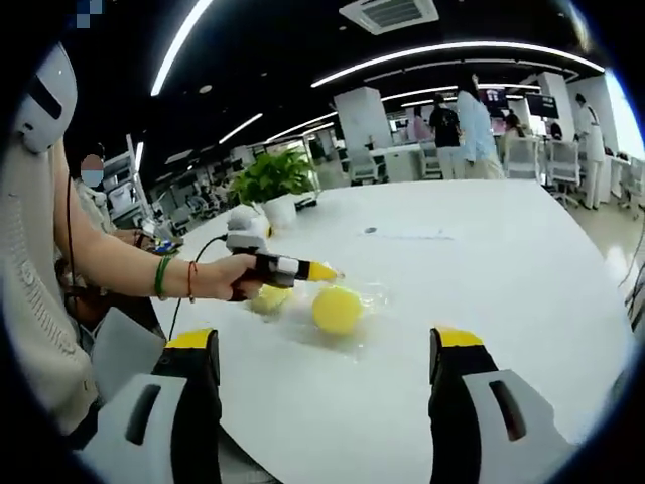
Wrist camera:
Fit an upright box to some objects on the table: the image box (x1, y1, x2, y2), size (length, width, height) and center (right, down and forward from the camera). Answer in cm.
- yellow ball: [312, 286, 363, 335]; [7.0, 5.0, 6.9]; [2.4, 11.4, 30.9] cm

